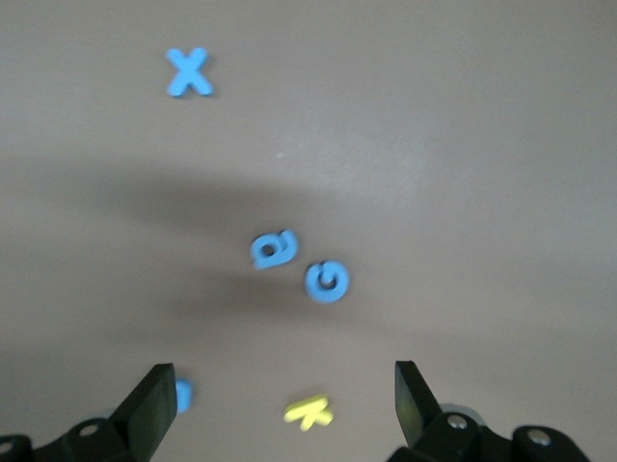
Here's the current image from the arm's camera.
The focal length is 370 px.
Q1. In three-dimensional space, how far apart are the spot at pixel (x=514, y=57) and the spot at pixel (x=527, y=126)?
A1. 0.053 m.

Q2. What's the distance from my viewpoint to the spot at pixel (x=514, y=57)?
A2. 0.278 m.

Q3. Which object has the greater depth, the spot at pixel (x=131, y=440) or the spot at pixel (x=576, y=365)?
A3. The spot at pixel (x=576, y=365).

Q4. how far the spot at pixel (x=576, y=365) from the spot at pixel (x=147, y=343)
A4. 0.358 m.

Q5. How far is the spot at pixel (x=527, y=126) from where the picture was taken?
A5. 0.286 m.

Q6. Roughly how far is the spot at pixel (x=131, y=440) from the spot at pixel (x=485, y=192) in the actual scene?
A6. 0.280 m.

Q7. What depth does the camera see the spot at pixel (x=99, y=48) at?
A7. 0.262 m.

